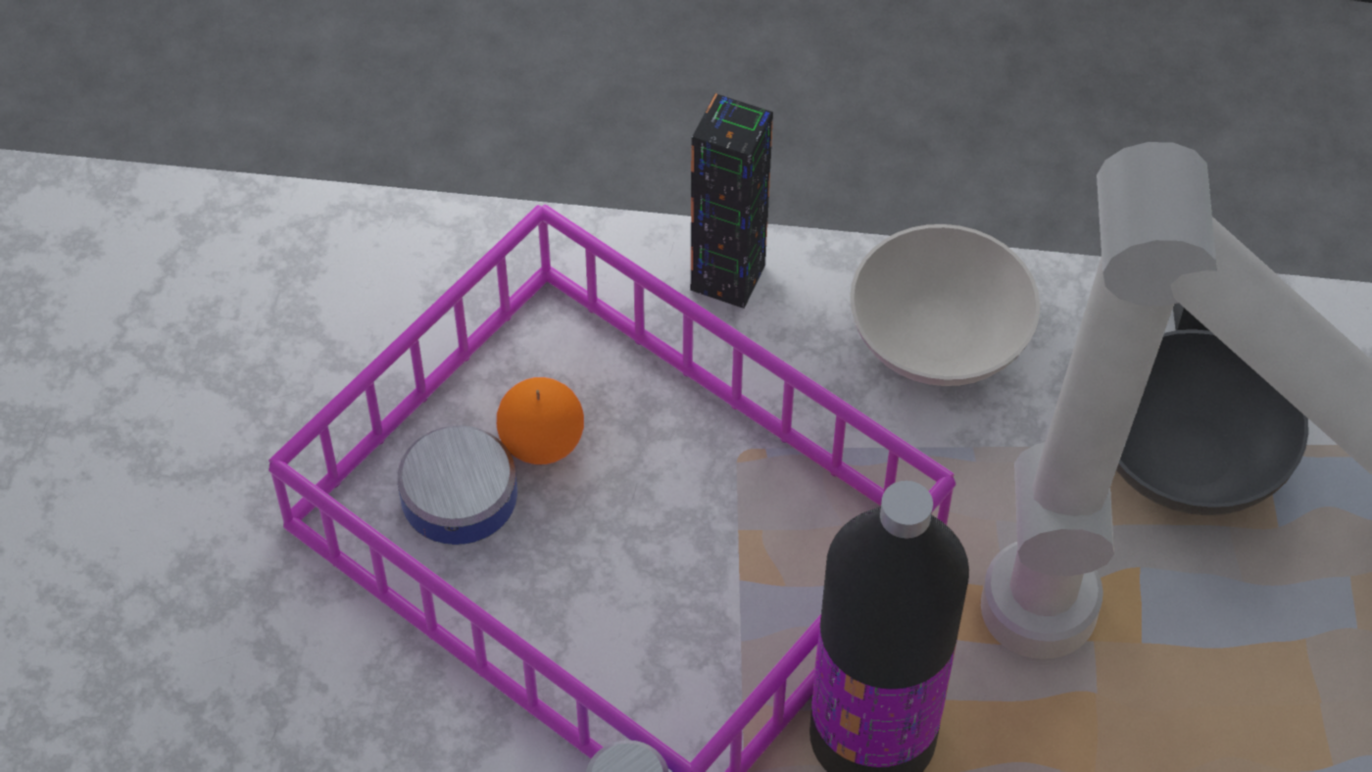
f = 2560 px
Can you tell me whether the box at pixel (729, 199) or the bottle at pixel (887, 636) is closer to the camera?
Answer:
Pretty sure it's the bottle.
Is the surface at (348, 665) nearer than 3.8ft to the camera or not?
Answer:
No.
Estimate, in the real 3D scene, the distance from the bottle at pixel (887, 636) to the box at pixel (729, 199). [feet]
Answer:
My estimate is 1.4ft.
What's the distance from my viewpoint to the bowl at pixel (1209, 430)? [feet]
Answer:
Roughly 6.2ft.
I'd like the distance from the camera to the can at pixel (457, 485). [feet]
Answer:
I'd estimate 6.0ft.
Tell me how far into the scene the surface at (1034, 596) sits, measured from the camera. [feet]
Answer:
Somewhere near 5.8ft.
